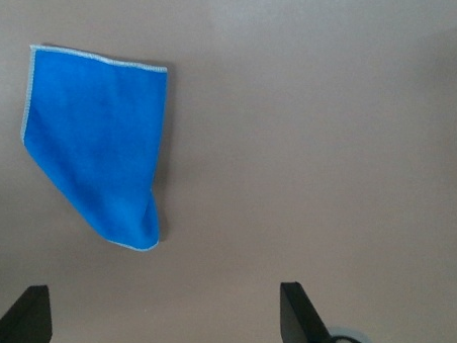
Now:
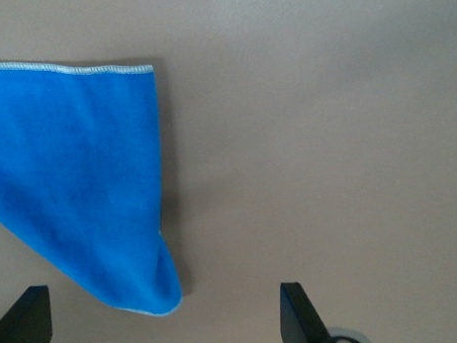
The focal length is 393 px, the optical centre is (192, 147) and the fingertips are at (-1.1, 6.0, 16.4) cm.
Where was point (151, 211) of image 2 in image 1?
[148, 170]
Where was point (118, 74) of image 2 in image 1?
[143, 70]
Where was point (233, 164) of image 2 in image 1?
[213, 147]
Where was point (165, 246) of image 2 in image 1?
[152, 200]
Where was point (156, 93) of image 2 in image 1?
[166, 87]
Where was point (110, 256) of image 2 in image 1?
[112, 200]
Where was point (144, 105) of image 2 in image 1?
[156, 95]
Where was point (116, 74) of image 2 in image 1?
[141, 69]
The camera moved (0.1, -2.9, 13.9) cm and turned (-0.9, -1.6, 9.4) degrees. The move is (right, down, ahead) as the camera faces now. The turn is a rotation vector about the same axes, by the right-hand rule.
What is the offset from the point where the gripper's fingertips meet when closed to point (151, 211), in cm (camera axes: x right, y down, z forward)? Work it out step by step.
Match in image 1: (148, 170)
Lens distortion: small
Corrected for the turn = (148, 170) rotated by (0.9, 1.6, -9.4) degrees = (163, 170)
Disparity in y = 170 - 211 = -41 px
Pixels from centre = 170 - 147 = 23 px
Depth = (focal length · move down - pixels from centre · move ahead) / disparity = (393 · (-2.9) - 23 · 13.9) / (-41) = (-1139.7 - 319.7) / (-41) = -1459.4 / (-41) = 35.6 cm
Right of the camera = (x - centre x) · depth / focal length = (151 - 192) · 35.6 / 393 = -3.7 cm
Down from the camera = (y - centre y) · depth / focal length = (211 - 147) · 35.6 / 393 = 5.8 cm
Offset = (right, down, depth) - fingertips = (-3.7, 5.8, 35.6) - (-1.1, 6.0, 16.4) = (-2.6, -0.2, 19.2) cm
If I closed now, would that point be between the fingertips? no
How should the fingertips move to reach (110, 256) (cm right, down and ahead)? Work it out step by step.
Match in image 1: (112, 200)
Lens distortion: small
Corrected for the turn = (112, 200) rotated by (0.9, 1.6, -9.4) degrees = (133, 205)
Disparity in y = 205 - 256 = -51 px
Pixels from centre = 205 - 147 = 58 px
Depth = (focal length · move down - pixels from centre · move ahead) / disparity = (393 · (-2.9) - 58 · 13.9) / (-51) = (-1139.7 - 806.2) / (-51) = -1945.9 / (-51) = 38.2 cm
Right of the camera = (x - centre x) · depth / focal length = (110 - 192) · 38.2 / 393 = -8.0 cm
Down from the camera = (y - centre y) · depth / focal length = (256 - 147) · 38.2 / 393 = 10.6 cm
Offset = (right, down, depth) - fingertips = (-8.0, 10.6, 38.2) - (-1.1, 6.0, 16.4) = (-6.9, 4.6, 21.8) cm
If I closed now, would that point be between the fingertips? no
